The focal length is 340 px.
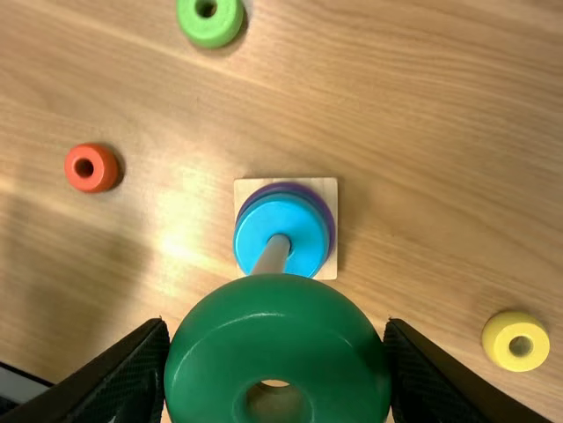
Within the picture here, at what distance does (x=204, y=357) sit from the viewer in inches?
3.09

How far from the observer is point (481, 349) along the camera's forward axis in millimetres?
298

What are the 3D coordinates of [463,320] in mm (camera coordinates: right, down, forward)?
(163, 94, 296)

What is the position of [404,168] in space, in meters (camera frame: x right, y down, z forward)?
(0.106, -0.037, 0.283)

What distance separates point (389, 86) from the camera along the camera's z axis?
275 mm

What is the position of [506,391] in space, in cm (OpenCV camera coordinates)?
(20.5, 15.9, 30.1)

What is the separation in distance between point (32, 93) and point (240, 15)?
0.660 ft

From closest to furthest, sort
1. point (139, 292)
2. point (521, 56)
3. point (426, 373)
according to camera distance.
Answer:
point (426, 373), point (521, 56), point (139, 292)

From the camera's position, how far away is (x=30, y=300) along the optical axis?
332mm

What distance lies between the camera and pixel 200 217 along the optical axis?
305 millimetres

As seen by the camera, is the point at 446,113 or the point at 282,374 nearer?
the point at 282,374

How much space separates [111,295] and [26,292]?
0.088 metres

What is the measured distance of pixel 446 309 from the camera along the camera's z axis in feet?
0.970

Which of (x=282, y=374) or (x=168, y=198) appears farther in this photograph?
(x=168, y=198)

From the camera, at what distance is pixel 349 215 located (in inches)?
11.51

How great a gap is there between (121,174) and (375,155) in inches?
8.76

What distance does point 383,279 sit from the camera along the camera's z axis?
11.71 inches

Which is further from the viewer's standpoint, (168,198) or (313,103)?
(168,198)

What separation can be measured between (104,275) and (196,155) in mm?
145

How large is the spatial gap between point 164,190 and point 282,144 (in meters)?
0.113

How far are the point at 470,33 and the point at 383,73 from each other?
0.071 meters

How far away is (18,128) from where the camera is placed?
309 millimetres

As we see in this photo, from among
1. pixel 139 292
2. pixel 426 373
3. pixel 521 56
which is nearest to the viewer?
pixel 426 373
